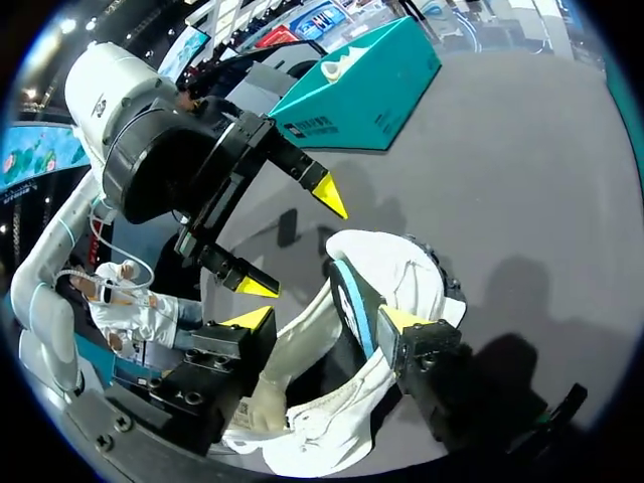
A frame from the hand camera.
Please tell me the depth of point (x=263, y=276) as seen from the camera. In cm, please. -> I'd say 19 centimetres.
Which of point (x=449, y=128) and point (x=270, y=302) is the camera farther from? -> The farther one is point (x=270, y=302).
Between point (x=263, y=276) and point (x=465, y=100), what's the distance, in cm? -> Around 38 centimetres, point to point.
